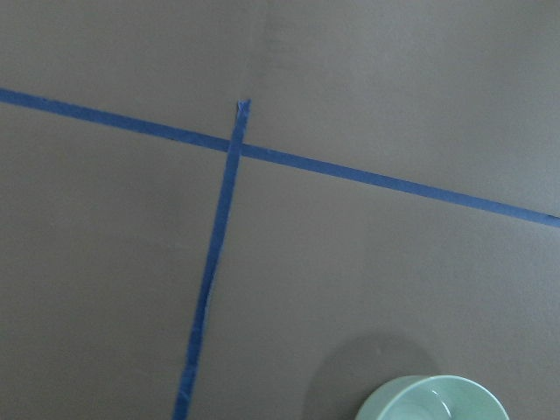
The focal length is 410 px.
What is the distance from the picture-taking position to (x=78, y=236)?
0.892 ft

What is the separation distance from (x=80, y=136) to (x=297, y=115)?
0.158 m

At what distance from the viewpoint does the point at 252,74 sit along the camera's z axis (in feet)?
1.044

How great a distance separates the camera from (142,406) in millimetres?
267

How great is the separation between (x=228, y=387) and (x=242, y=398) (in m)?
0.013

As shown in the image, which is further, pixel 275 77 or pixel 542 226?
pixel 542 226

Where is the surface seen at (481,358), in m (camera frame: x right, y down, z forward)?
(0.165, 0.120, 0.333)

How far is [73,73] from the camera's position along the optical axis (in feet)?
0.938

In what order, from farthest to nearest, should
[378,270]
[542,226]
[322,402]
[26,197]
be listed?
[542,226] → [378,270] → [322,402] → [26,197]

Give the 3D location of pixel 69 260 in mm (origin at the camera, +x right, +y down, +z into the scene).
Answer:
(-139, 32, 269)

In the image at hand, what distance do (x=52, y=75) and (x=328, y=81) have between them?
204mm

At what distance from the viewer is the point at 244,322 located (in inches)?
11.44

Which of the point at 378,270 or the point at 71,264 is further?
the point at 378,270

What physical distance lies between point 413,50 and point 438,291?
0.209 metres

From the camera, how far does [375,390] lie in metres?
0.307

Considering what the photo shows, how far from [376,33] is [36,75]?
26.8 cm

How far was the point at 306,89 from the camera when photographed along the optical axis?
1.075 feet

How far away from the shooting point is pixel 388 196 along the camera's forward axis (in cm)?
33.2

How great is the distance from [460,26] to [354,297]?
0.268 m

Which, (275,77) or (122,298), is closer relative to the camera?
(122,298)

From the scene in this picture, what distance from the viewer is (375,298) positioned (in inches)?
12.51

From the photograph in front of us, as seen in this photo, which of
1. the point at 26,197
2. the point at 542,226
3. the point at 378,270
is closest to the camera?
the point at 26,197

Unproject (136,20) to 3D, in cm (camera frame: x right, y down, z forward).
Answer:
(-10.7, -14.3, 30.2)
